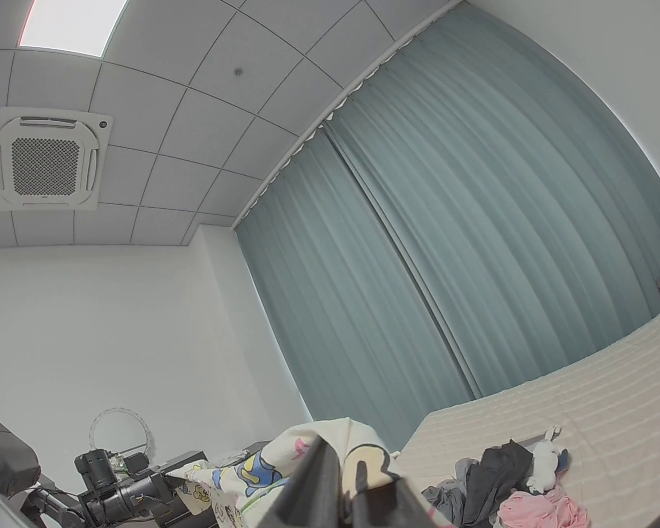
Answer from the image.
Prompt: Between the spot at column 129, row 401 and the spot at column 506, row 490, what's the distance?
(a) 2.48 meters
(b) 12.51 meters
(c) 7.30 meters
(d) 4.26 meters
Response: (a)

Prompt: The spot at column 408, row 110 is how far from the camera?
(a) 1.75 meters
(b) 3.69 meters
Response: (a)

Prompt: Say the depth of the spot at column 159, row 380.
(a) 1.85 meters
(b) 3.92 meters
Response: (a)

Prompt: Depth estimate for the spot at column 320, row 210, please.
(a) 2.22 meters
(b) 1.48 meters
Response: (a)

